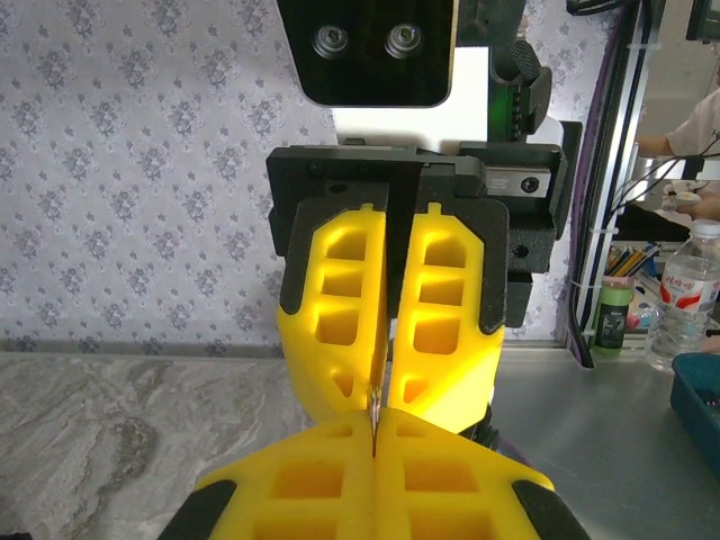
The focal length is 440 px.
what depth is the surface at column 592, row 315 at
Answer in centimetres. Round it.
About 69 centimetres from the camera.
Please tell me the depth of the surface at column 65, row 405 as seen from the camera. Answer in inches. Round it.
Somewhere near 23 inches.
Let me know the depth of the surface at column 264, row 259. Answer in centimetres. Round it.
The surface at column 264, row 259 sits about 71 centimetres away.
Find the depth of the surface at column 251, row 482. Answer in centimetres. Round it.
Depth: 6 centimetres.
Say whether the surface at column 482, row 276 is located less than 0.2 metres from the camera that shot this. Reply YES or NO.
YES
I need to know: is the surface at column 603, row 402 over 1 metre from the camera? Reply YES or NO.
NO
